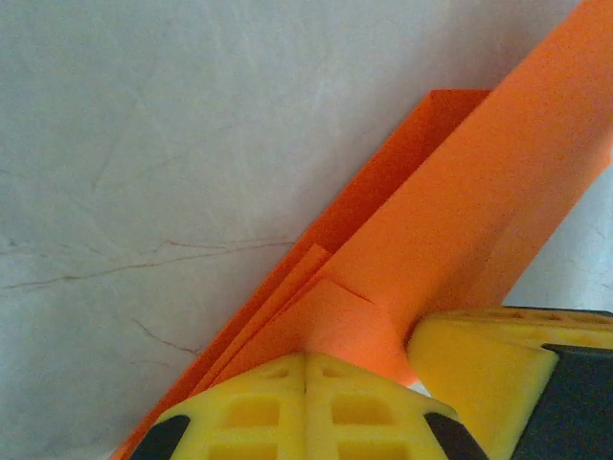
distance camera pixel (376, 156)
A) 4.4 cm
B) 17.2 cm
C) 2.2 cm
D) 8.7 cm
D
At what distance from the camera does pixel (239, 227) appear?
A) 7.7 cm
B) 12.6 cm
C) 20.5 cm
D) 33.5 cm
A
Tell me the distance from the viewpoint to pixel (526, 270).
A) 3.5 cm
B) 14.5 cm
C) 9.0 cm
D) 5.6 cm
B
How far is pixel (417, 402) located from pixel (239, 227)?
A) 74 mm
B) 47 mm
B
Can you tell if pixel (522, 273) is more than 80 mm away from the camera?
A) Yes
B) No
A
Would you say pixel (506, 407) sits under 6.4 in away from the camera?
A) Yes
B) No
A
